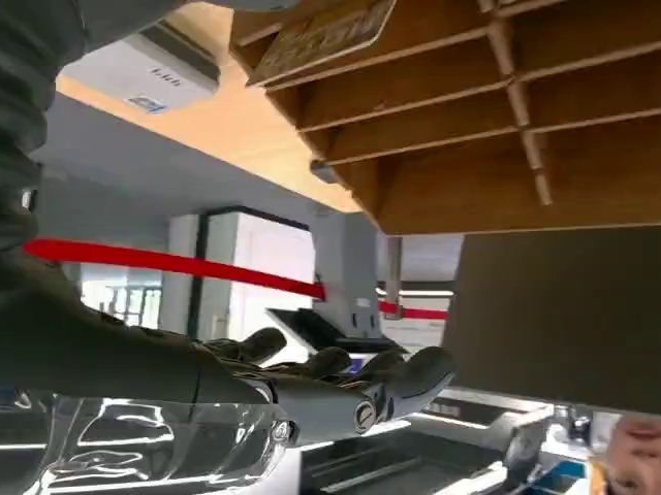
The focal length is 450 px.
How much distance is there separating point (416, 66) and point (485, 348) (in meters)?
0.188

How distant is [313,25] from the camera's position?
0.162 m

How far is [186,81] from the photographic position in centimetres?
33.4

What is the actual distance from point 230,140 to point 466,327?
336 mm

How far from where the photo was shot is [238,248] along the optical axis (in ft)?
12.875

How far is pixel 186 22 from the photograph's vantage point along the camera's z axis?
1.019 feet

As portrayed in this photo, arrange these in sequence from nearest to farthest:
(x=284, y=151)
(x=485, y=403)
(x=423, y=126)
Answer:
(x=423, y=126)
(x=284, y=151)
(x=485, y=403)

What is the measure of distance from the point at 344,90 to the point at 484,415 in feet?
24.041

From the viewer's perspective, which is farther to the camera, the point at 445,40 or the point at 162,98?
the point at 162,98

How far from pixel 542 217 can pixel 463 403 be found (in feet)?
24.174

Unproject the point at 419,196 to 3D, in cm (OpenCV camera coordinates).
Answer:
(5.3, -3.1, 26.7)

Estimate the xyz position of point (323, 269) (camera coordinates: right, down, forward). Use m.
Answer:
(-0.024, 0.082, 1.649)

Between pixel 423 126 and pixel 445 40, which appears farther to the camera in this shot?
pixel 423 126

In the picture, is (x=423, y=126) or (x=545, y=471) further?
(x=545, y=471)

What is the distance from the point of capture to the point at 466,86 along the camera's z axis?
0.175 m

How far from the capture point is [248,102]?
16.22 inches

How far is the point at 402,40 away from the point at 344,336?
1380mm

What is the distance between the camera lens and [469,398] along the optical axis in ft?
22.468

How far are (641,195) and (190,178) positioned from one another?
10.654ft

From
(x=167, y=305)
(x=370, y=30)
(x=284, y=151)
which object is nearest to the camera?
(x=370, y=30)

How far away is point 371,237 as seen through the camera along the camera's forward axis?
5.484ft

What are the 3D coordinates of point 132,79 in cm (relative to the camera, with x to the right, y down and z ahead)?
(-14.6, -12.4, 33.2)

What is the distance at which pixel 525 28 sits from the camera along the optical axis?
168mm
